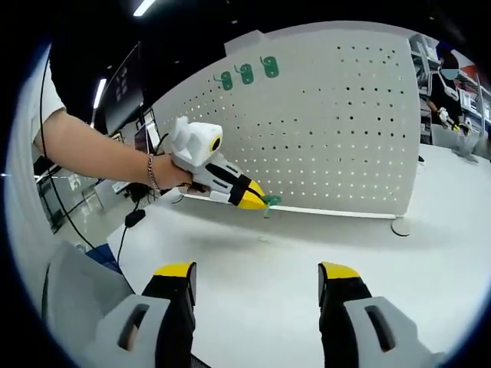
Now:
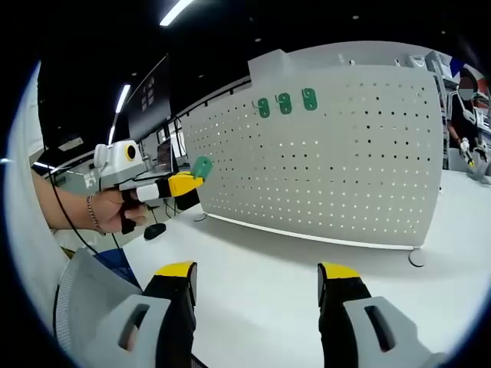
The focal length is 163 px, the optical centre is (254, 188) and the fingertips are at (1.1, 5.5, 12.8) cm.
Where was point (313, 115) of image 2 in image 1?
[275, 82]
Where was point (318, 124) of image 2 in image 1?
[282, 91]
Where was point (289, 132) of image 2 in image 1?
[253, 102]
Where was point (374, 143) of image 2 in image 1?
[344, 106]
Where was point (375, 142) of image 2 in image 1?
[345, 106]
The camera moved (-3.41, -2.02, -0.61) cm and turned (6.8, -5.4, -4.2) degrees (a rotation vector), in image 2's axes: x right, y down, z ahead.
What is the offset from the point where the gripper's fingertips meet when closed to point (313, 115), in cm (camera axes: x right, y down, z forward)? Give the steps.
Same point in image 1: (275, 82)
Lens distortion: too large to triangulate
Depth by eye: about 26.9 cm
Right of the camera: about 11.1 cm
Down from the camera: about -13.7 cm
Offset = (right, down, depth) - fingertips = (11.1, -13.7, 26.9) - (1.1, 5.5, 12.8) = (10.0, -19.2, 14.1) cm
Between the fingers? no
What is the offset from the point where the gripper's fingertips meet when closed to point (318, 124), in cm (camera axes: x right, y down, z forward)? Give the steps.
Same point in image 1: (282, 91)
Lens distortion: too large to triangulate
Depth by eye: about 27.0 cm
Right of the camera: about 12.0 cm
Down from the camera: about -11.9 cm
Offset = (right, down, depth) - fingertips = (12.0, -11.9, 27.0) - (1.1, 5.5, 12.8) = (10.9, -17.4, 14.2) cm
Between the fingers? no
